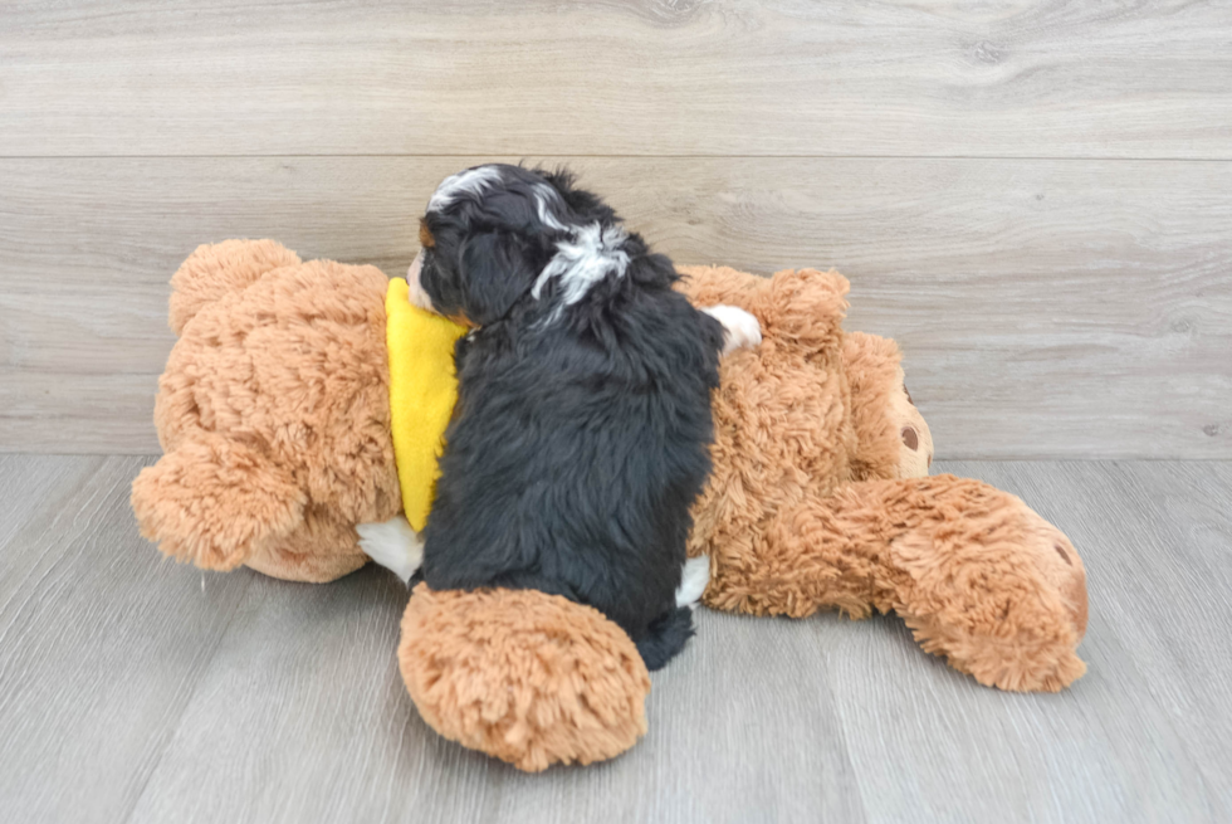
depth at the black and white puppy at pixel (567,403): 632 millimeters.
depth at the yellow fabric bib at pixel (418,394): 680 millimeters.
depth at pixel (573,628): 615 millimeters.
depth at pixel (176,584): 776 millimeters.
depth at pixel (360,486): 683 millimeters.
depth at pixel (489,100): 778 millimeters.
